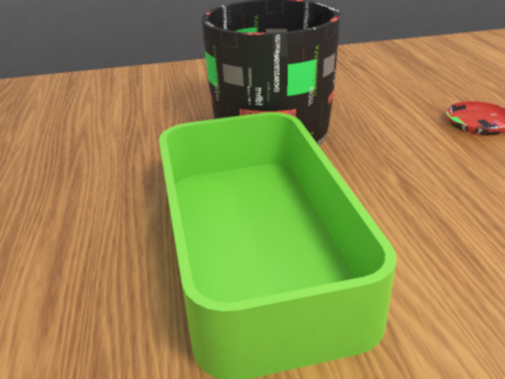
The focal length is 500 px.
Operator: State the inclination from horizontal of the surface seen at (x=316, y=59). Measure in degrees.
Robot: 89
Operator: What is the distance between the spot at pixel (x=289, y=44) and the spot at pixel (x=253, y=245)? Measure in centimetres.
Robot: 14.6
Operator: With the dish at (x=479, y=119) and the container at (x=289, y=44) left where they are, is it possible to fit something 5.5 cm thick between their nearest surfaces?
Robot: Yes.
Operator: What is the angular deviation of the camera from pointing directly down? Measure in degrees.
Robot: 57
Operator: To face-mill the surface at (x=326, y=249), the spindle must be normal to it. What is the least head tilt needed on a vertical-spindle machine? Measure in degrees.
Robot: 0
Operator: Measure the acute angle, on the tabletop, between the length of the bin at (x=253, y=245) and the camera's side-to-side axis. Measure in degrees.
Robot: 77
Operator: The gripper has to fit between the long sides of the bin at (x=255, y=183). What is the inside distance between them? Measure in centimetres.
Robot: 9.1
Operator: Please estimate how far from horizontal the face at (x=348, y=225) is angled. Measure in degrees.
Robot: 90
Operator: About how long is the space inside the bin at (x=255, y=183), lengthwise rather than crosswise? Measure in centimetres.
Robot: 17.7
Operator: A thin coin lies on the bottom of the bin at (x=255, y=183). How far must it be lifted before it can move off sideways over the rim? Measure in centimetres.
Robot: 4.2
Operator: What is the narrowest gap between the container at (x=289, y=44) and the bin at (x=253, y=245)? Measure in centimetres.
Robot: 0.9
